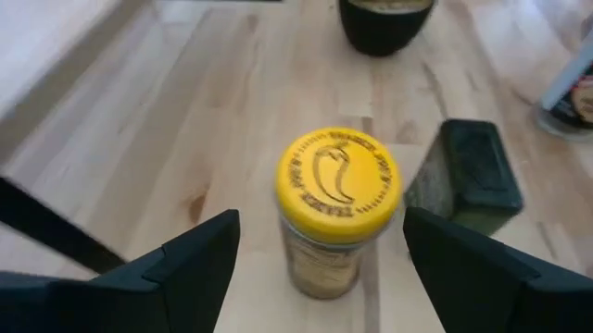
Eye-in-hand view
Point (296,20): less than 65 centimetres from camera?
yes

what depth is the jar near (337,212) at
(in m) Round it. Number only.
0.10

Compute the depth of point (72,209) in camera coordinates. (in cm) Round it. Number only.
23

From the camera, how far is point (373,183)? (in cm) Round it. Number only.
11

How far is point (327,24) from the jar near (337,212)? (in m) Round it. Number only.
0.34

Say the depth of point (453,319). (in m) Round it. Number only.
0.08

